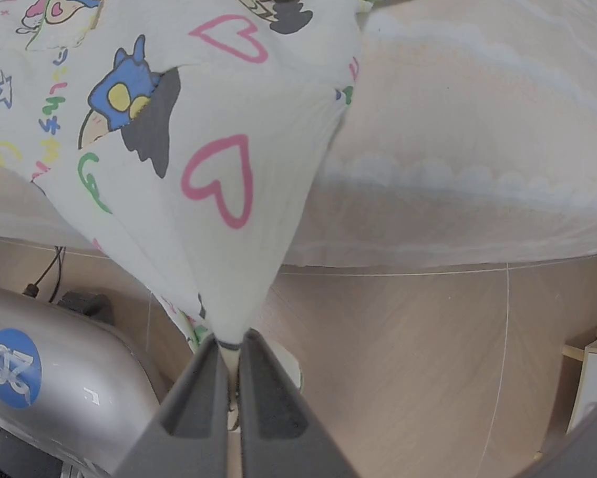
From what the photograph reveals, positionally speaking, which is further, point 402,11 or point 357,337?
point 357,337

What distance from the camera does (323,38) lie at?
0.089 meters

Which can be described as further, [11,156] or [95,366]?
[95,366]

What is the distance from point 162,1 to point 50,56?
6.9 cm

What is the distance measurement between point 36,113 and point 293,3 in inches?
4.92

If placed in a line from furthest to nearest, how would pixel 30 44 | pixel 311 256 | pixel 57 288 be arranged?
pixel 57 288, pixel 311 256, pixel 30 44

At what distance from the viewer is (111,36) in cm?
7.8

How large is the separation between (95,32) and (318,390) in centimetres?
59.9

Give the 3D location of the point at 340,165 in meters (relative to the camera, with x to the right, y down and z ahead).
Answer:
(0.018, -0.030, 0.114)

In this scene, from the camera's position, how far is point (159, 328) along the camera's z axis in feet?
1.531

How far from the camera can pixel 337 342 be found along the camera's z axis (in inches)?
21.08

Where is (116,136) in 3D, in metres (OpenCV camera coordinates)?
(-0.063, -0.035, 0.076)

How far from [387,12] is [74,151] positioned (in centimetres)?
16.0

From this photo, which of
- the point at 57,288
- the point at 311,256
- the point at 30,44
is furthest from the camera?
the point at 57,288

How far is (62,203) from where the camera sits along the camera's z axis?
0.257 ft

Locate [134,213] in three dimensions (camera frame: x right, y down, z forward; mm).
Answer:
(-52, -7, 76)

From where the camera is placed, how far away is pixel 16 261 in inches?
15.97

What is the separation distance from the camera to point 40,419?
195mm

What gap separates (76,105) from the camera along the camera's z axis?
0.077m

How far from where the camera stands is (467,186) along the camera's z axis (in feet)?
0.429

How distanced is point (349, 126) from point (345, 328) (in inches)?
19.38

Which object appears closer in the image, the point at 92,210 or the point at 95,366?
the point at 92,210

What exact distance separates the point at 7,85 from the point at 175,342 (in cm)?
49.4
